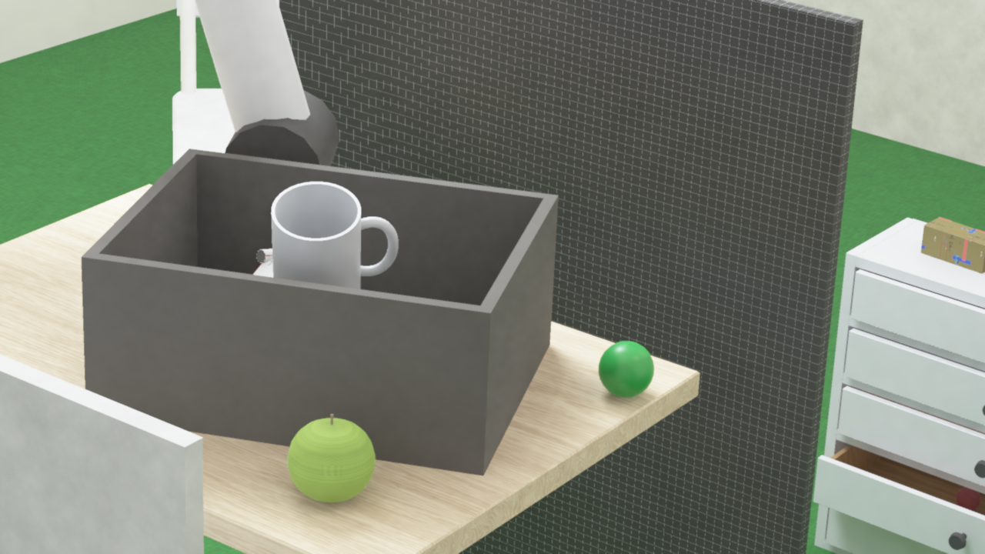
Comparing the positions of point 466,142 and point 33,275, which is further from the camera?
point 466,142

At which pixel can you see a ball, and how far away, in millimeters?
[626,368], 2434 millimeters

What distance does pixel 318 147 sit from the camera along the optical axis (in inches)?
103.09

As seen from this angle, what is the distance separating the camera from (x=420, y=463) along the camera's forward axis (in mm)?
2317

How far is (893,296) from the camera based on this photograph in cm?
377.7

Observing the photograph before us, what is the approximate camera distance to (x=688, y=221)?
2.789m

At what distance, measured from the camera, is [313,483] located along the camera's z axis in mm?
2213

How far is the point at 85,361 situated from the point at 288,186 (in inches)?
12.63

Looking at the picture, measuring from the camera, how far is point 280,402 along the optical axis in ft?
7.633

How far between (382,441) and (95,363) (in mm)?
292

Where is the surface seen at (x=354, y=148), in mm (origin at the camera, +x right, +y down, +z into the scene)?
(-173, -161, 3061)

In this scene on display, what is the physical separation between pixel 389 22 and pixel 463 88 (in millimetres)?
127

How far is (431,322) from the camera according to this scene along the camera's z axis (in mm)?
2254

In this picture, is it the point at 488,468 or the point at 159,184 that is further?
the point at 159,184

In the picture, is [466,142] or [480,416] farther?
[466,142]

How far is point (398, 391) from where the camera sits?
2.291m

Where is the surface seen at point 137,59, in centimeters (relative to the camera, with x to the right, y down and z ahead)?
(-88.7, -54.3, 609.2)

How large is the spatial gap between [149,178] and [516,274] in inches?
123.90
